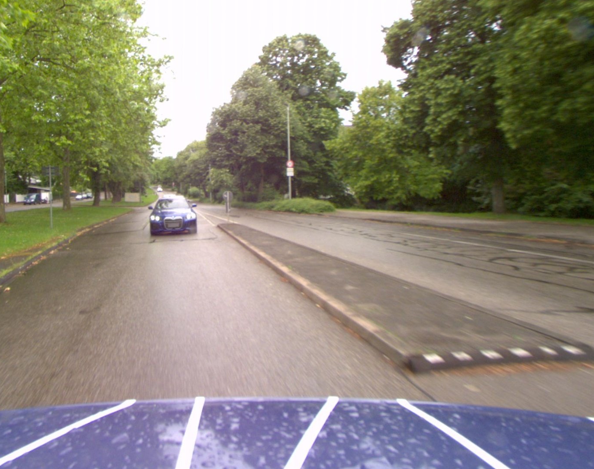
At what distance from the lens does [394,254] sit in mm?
10812

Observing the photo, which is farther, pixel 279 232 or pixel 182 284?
pixel 279 232

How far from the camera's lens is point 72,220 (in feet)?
69.9

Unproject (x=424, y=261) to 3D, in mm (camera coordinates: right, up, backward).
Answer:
(2720, -565, -10122)

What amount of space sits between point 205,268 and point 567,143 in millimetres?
12485

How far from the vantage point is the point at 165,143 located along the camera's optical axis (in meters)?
19.4

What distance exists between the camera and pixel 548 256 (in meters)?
11.4

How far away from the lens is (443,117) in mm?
18368

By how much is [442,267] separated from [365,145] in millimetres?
26866

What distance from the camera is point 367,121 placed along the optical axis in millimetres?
33516

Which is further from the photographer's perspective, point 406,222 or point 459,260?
point 406,222

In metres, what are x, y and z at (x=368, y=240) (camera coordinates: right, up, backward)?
(2.14, -0.14, -14.06)

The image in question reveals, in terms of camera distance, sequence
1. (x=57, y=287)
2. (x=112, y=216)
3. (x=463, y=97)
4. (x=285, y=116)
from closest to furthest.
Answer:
1. (x=57, y=287)
2. (x=463, y=97)
3. (x=112, y=216)
4. (x=285, y=116)

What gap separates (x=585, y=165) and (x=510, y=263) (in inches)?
493

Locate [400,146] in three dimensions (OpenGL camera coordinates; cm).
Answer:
(500, 459, -2189)

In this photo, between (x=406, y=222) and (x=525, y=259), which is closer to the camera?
(x=525, y=259)

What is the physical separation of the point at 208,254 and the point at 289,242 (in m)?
3.11

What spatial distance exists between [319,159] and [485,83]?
23264mm

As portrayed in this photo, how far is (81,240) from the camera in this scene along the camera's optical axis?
1448 centimetres

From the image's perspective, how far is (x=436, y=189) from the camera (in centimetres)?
3314

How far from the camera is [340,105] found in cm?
4328

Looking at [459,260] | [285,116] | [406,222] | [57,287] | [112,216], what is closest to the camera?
[57,287]

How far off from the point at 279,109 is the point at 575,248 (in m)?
27.5
